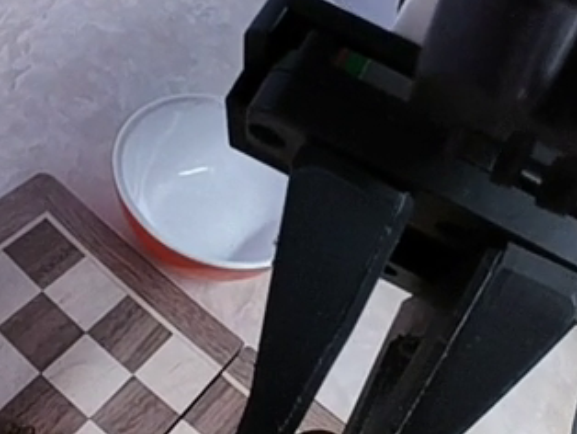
### How much distance separates the camera from pixel (177, 263)?
Estimated at 32.1 cm.

### Is it pixel (522, 335) or pixel (177, 405) that's closer to the camera?
That's pixel (522, 335).

### Depth check: is pixel (190, 352) in front of pixel (491, 376) from the camera's point of view?
no

### Checking: how far is pixel (342, 254) from my camera right now?
11.0 cm or so.

### Tell me the distance from the viewpoint to pixel (63, 387).
27.3 cm from the camera.

### If you measured straight from pixel (190, 352) to pixel (522, 335) with a ruler, what would you get?
My estimate is 22.4 cm.

